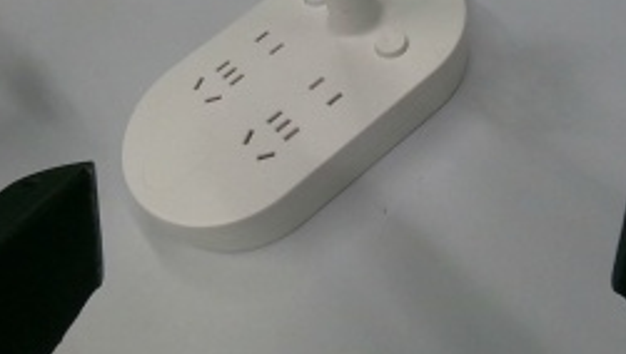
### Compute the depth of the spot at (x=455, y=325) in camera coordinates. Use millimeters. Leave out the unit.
208

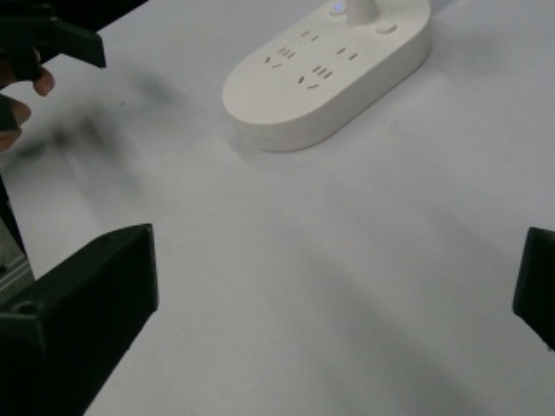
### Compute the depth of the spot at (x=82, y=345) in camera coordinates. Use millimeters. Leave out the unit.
67

